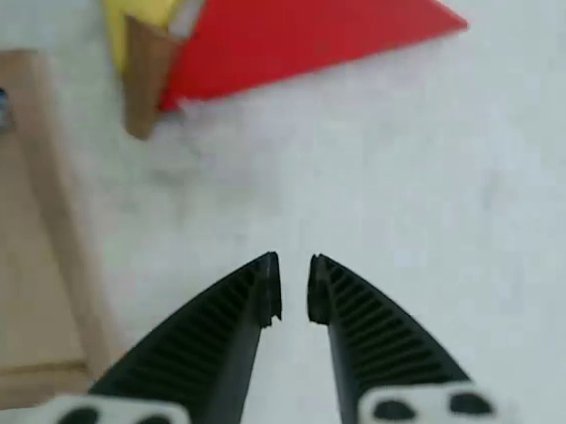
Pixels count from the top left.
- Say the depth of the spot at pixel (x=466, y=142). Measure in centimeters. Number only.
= 15.1
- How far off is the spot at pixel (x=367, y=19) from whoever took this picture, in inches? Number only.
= 5.2
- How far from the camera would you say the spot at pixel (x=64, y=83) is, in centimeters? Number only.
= 15.0
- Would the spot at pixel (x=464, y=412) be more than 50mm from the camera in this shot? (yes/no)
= Yes.
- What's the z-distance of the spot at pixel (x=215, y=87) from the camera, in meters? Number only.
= 0.141
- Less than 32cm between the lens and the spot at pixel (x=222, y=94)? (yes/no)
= Yes.
